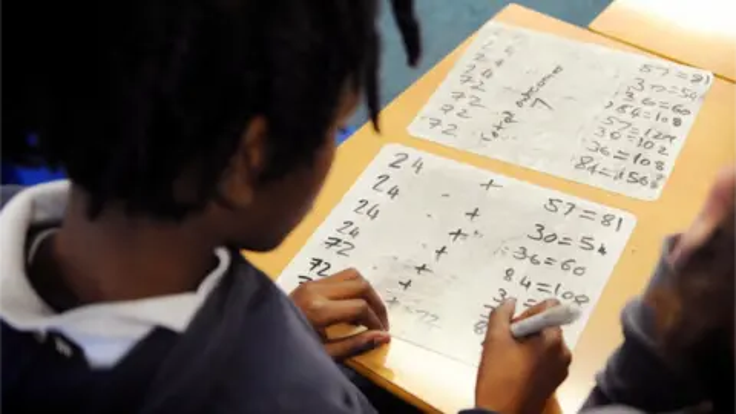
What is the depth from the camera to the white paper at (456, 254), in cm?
79.0
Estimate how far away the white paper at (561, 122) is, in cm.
94.0
